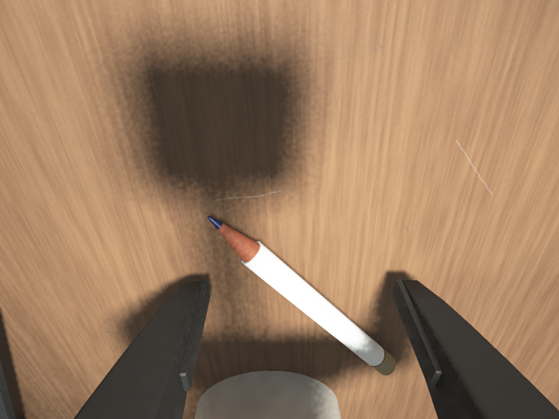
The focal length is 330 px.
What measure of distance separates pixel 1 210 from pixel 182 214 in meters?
0.059

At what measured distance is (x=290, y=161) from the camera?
0.338 feet

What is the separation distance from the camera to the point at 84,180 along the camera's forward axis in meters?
0.104

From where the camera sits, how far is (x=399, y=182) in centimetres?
10.8

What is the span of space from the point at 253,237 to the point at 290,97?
0.051 m

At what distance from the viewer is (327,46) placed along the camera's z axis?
0.086 meters

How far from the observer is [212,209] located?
0.111 metres

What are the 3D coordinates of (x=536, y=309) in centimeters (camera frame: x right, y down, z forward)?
(11.3, 4.4, 14.4)

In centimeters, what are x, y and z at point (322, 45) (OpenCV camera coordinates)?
(1.1, -4.3, 8.6)

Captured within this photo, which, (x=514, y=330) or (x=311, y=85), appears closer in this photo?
(x=311, y=85)

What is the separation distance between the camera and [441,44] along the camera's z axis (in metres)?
0.087

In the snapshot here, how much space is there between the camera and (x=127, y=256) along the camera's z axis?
12.1 centimetres

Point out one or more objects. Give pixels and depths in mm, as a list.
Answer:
- pen (306, 298): 123 mm

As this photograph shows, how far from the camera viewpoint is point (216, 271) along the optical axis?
126 mm

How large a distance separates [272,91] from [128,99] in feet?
0.132

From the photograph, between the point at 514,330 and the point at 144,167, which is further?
the point at 514,330

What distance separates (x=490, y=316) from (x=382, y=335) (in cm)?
4.8
